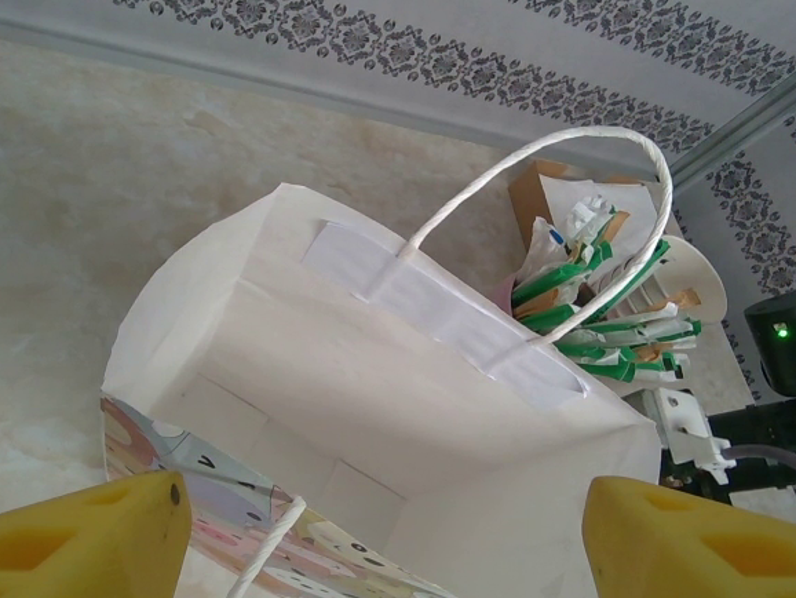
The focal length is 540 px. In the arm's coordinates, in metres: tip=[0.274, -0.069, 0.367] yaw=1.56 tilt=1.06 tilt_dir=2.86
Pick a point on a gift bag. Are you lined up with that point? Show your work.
Gift bag: at (299, 358)
Spot straight below the gripper: (268, 547)
Offset right in the image ≈ 0.046 m
Offset up in the image ≈ 0.130 m
Image right, in the arm's axes = (cos(yaw), sin(yaw)) = (cos(1.56), sin(1.56)) = (0.011, 1.000)
Image up, in the arm's axes = (-sin(yaw), cos(yaw)) = (-1.000, 0.011)
Move = offset right × image right + offset up × image up = 0.046 × (0.011, 1.000) + 0.130 × (-1.000, 0.011) = (-0.129, 0.047) m
Goal = tip + move = (0.274, -0.069) + (-0.129, 0.047) = (0.145, -0.022) m
Distance to move = √((-0.129)² + 0.047²) = 0.137 m
Lined up (within 0.02 m)? 0.137 ≥ 0.02, so no
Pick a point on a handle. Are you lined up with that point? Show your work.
Handle: at (592, 131)
Spot straight below the gripper: (268, 547)
Offset right in the image ≈ 0.104 m
Offset up in the image ≈ 0.162 m
Image right, in the arm's axes = (cos(yaw), sin(yaw)) = (cos(1.56), sin(1.56)) = (0.011, 1.000)
Image up, in the arm's axes = (-sin(yaw), cos(yaw)) = (-1.000, 0.011)
Move = offset right × image right + offset up × image up = 0.104 × (0.011, 1.000) + 0.162 × (-1.000, 0.011) = (-0.161, 0.106) m
Goal = tip + move = (0.274, -0.069) + (-0.161, 0.106) = (0.113, 0.037) m
Distance to move = √((-0.161)² + 0.106²) = 0.193 m
Lined up (within 0.02 m)? 0.193 ≥ 0.02, so no
